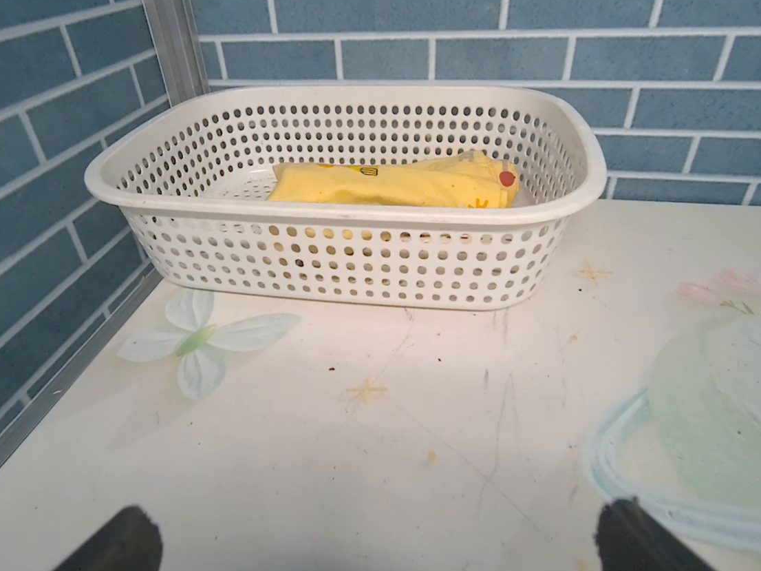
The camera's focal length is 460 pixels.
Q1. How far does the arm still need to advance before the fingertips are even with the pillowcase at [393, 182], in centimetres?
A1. That'd be 27.4 centimetres.

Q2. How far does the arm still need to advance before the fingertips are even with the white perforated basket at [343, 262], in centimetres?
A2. That'd be 20.0 centimetres.

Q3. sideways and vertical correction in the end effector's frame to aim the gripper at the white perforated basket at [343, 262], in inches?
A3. The gripper should go 0.9 inches left and 2.4 inches down.

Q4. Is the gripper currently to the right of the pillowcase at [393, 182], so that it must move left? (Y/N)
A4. N.

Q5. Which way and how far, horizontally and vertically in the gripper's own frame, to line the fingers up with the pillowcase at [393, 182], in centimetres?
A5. The alignment correction needed for the pillowcase at [393, 182] in gripper coordinates is 1.2 centimetres right and 3.6 centimetres down.

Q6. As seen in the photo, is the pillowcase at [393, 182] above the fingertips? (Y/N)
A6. Y.

